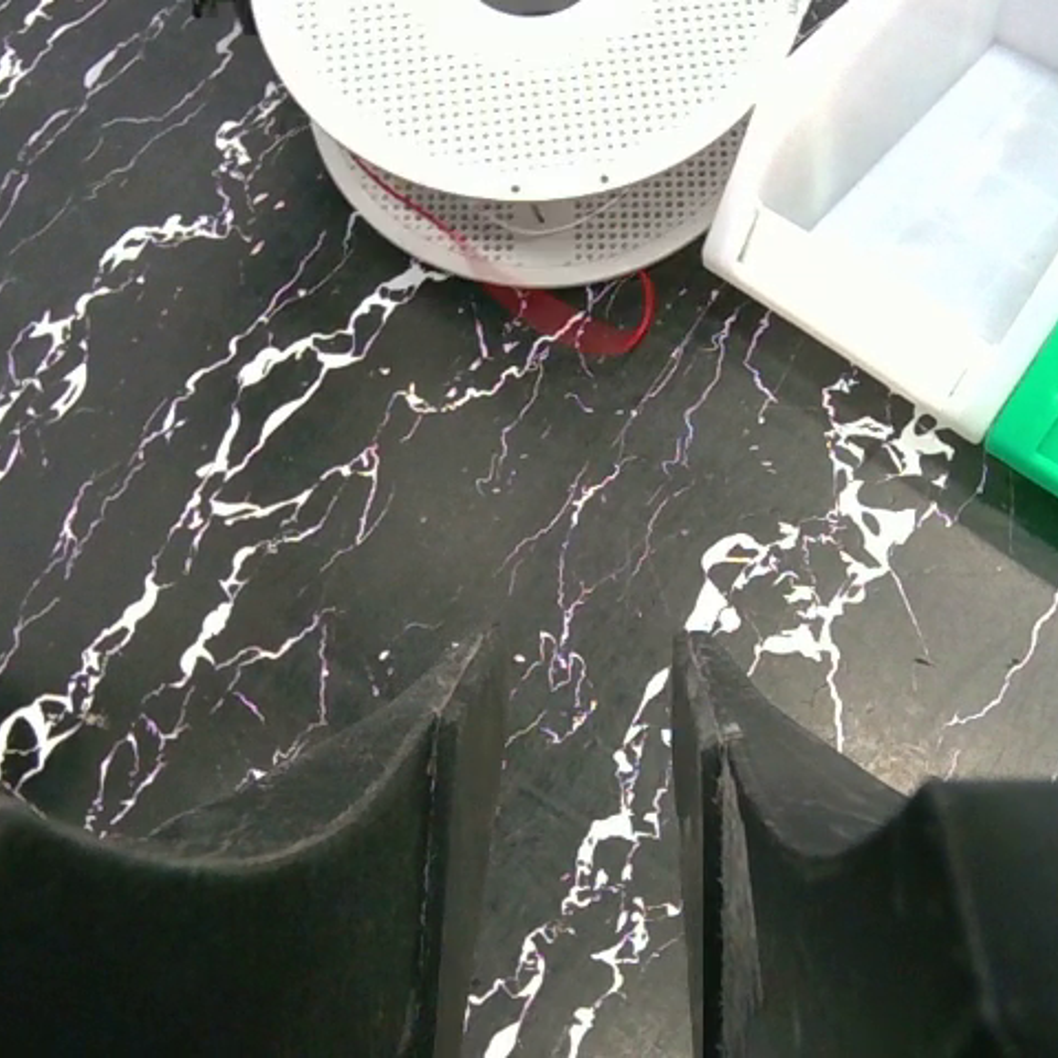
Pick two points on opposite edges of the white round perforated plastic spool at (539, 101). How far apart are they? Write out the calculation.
Real span ~ 16.7 cm
Opposite edges: (298, 101), (752, 101)
Span in the image = 752 - 298 = 454 px
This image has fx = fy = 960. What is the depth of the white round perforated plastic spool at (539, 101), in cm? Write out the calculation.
Distance = focal length * real span / span in the image = 960 * 16.7 / 454 = 35.3 cm
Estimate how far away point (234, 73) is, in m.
0.469
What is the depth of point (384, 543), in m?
0.359
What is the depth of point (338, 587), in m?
0.356
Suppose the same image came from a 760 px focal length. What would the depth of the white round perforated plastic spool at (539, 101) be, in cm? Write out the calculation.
Distance = focal length * real span / span in the image = 760 * 16.7 / 454 = 28.0 cm
